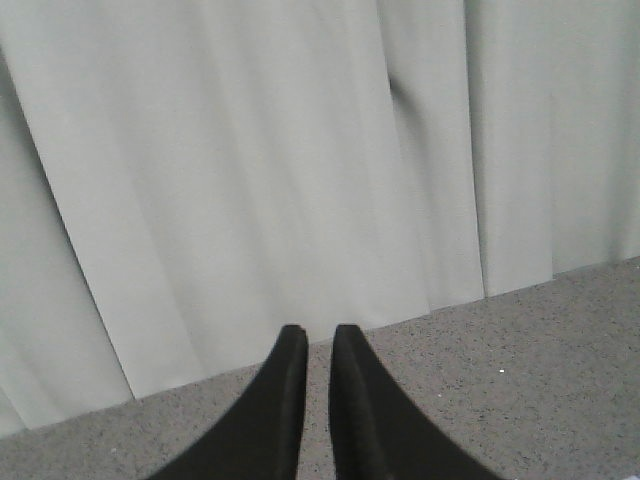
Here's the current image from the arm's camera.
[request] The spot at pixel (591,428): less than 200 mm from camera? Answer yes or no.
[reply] No.
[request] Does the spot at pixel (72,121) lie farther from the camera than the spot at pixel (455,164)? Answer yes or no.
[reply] No.
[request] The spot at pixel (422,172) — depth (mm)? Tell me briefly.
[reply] The camera is 527 mm from the spot at pixel (422,172).
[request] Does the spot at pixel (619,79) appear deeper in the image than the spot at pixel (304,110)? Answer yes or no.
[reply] Yes.
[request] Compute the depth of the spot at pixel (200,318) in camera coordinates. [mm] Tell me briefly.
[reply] Looks like 538 mm.
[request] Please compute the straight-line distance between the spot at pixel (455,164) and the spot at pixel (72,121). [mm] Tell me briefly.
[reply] Close to 371 mm.
